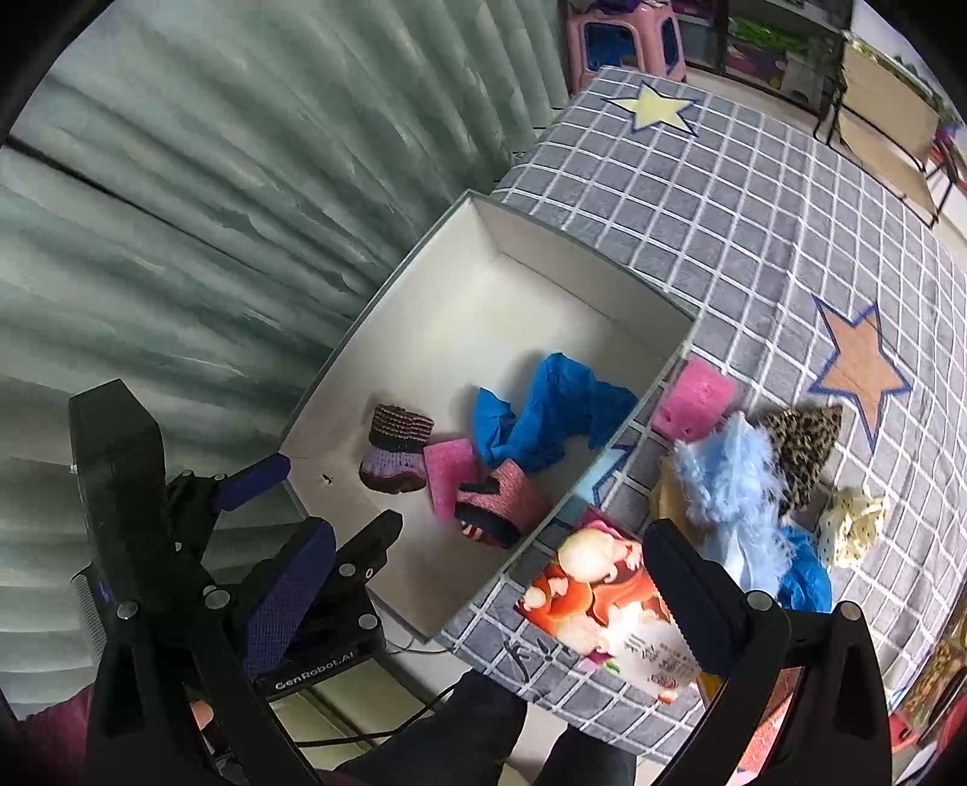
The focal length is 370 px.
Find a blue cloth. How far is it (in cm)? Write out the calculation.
Pixel: (569, 402)
Opposite edges: (477, 447), (610, 384)
Apparent size = sqrt((610 - 477)^2 + (447 - 384)^2) = 147 px
Physical size: about 11.3 cm
Distance from the camera = focal length * physical size / apparent size = 370 * 11.3 / 147 = 28.4 cm
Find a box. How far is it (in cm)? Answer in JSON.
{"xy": [495, 290], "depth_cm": 34.3}
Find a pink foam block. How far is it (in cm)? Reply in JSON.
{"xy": [700, 394], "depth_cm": 25.7}
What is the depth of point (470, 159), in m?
0.787
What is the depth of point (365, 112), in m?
0.505
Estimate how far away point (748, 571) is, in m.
0.170
